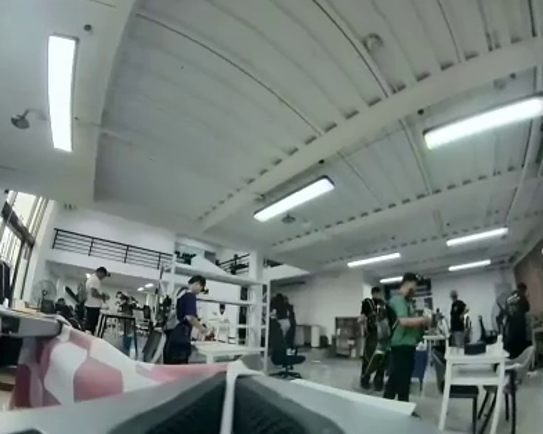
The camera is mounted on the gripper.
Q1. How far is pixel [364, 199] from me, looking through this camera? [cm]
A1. 332.2 cm

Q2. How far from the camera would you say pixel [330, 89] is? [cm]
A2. 179.2 cm

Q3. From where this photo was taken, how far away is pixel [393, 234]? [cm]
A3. 434.4 cm

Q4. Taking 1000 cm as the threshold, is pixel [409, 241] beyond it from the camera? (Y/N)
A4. N

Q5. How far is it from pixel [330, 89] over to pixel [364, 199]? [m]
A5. 1.971 m

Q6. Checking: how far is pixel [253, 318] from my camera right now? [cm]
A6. 393.7 cm

